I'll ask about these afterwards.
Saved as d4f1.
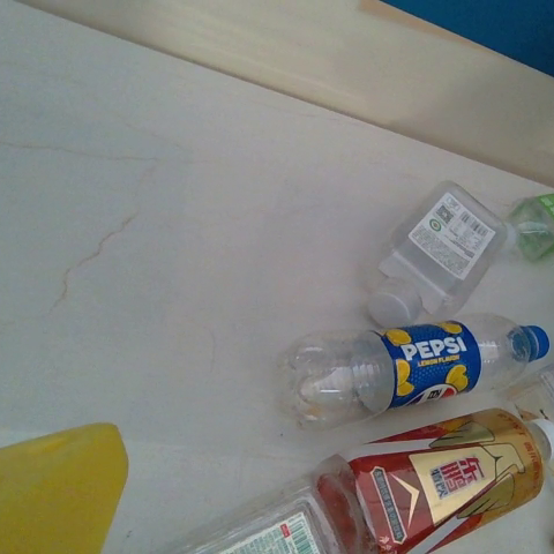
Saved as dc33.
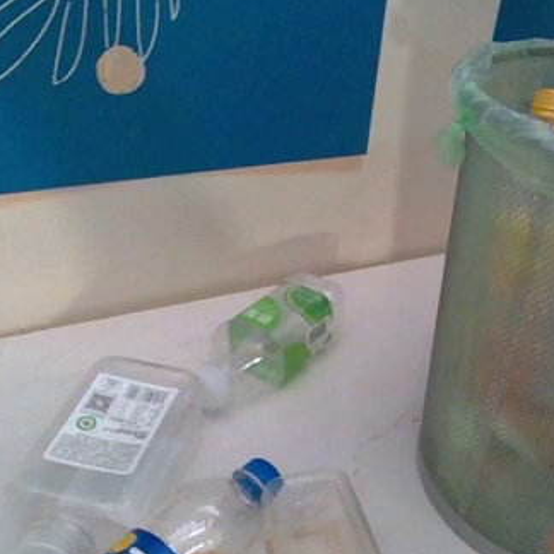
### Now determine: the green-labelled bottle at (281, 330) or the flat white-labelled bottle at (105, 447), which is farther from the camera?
The green-labelled bottle.

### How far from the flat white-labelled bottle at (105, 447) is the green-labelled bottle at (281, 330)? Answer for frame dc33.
17.4 cm.

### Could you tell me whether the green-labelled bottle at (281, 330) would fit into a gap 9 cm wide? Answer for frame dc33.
Yes.

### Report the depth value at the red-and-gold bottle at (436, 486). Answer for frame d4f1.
25.6 cm.

